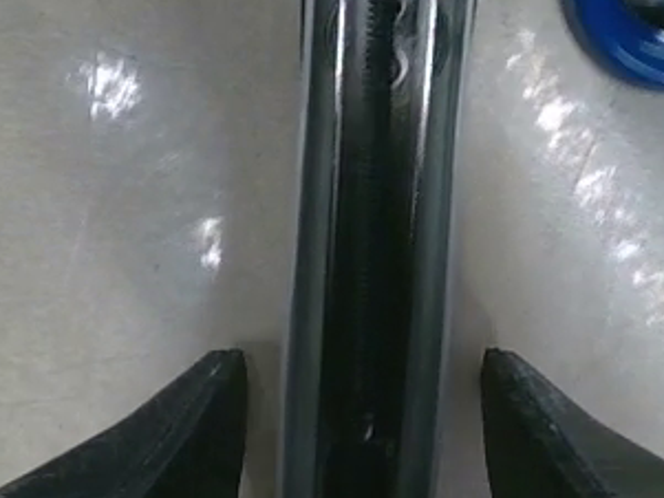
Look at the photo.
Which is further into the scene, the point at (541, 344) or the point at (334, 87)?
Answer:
point at (541, 344)
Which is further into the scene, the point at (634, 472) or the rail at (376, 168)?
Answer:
rail at (376, 168)
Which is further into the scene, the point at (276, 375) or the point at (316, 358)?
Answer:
point at (276, 375)
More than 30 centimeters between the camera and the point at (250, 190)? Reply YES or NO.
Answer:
NO
